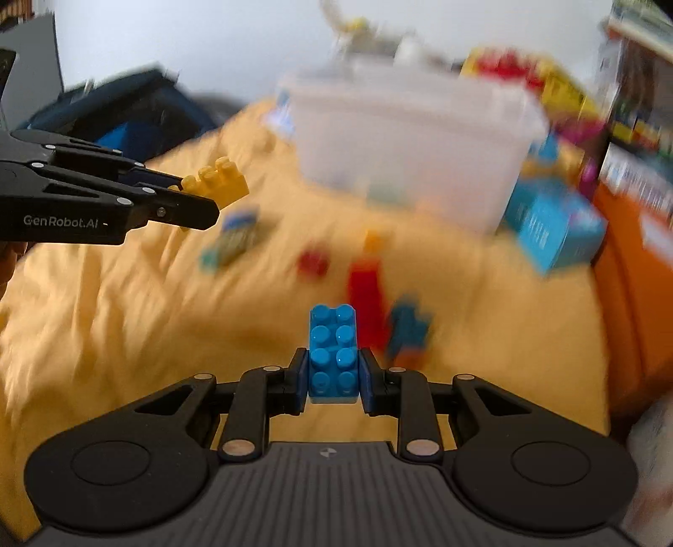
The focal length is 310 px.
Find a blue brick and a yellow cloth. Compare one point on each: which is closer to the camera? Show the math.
Blue brick: at (332, 342), depth ≈ 14.3 cm
Yellow cloth: at (101, 327), depth ≈ 21.4 cm
Depths: 14.3 < 21.4
Answer: blue brick
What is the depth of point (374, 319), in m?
0.22
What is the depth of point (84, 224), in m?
0.09
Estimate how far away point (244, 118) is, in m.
0.51
